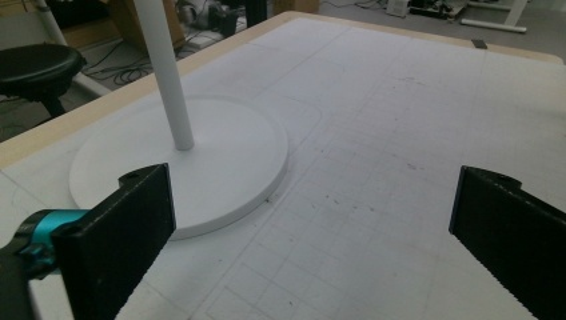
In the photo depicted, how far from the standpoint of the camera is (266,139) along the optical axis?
30.4 centimetres

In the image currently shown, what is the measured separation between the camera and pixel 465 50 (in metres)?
0.533

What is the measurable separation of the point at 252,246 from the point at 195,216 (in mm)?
51

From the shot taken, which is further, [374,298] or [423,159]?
[423,159]

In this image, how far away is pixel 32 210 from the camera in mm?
243

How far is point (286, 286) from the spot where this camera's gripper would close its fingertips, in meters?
0.114

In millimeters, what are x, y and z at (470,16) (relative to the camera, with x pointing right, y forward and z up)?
(1818, 2789, 1395)

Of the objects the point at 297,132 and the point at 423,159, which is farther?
the point at 297,132

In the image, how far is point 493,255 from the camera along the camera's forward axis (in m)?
0.068

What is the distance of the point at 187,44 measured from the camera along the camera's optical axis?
6.918 feet

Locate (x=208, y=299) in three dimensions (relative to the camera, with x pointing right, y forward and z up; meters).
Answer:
(-0.049, 0.189, -0.091)

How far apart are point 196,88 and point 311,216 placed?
0.267 m

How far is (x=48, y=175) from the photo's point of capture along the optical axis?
0.274 meters

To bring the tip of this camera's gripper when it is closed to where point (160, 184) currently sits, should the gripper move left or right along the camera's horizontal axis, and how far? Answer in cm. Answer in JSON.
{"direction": "left", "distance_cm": 4.7}

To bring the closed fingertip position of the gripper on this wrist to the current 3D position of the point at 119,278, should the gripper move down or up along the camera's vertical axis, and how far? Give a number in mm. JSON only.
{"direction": "down", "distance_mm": 20}

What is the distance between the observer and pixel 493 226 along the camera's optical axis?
68 mm

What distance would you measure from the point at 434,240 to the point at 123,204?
0.226 metres

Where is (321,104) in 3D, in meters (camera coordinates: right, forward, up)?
(0.049, 0.378, 0.072)

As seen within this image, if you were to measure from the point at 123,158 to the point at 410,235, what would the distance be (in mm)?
268

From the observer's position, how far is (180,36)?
6.712 ft

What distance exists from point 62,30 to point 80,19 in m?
0.153

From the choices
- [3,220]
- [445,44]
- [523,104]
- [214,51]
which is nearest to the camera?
[3,220]

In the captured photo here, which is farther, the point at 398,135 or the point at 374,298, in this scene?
the point at 398,135

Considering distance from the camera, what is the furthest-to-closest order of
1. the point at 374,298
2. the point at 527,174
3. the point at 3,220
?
the point at 527,174
the point at 3,220
the point at 374,298

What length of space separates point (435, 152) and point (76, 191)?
0.345 m

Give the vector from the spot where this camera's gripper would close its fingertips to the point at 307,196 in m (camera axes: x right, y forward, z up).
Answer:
(0.012, 0.145, -0.025)

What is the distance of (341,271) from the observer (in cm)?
20.5
